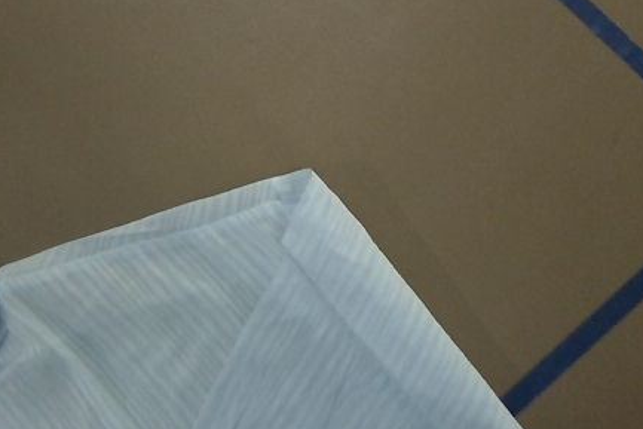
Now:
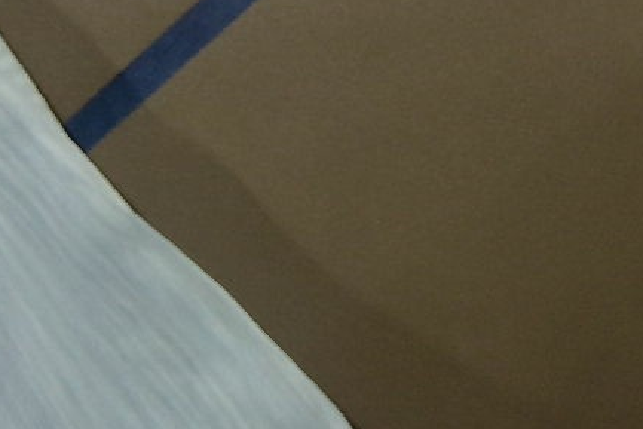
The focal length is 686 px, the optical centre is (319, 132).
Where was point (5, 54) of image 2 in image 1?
[458, 352]
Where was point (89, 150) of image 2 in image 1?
[515, 412]
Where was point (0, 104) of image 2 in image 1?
[460, 384]
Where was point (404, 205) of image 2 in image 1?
out of view
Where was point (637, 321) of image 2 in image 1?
out of view
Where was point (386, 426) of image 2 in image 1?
out of view
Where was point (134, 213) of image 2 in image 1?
out of view
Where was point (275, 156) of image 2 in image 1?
[633, 418]
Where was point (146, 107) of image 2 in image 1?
[549, 387]
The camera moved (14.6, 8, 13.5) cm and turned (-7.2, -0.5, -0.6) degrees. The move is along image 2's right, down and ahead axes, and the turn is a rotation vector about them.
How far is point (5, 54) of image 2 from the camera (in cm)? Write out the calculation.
In image 1: (458, 352)
Lens distortion: small
Without the rotation = (458, 352) rotated by (7.2, 0.5, 0.6) degrees = (458, 262)
Parallax in x = 458 - 5 = 453 px
Pixels from centre = 458 - 319 = 139 px
Depth = (focal length · move right - pixels from centre · move ahead) / parallax = (686 · 14.6 - 139 · 13.5) / 453 = (10015.6 - 1876.5) / 453 = 8139.1 / 453 = 18.0 cm
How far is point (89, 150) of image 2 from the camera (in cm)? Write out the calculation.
In image 1: (515, 412)
Lens distortion: small
Without the rotation = (515, 412) rotated by (7.2, 0.5, 0.6) degrees = (511, 318)
Parallax in x = 511 - 89 = 422 px
Pixels from centre = 511 - 319 = 192 px
Depth = (focal length · move right - pixels from centre · move ahead) / parallax = (686 · 14.6 - 192 · 13.5) / 422 = (10015.6 - 2592) / 422 = 7423.6 / 422 = 17.6 cm
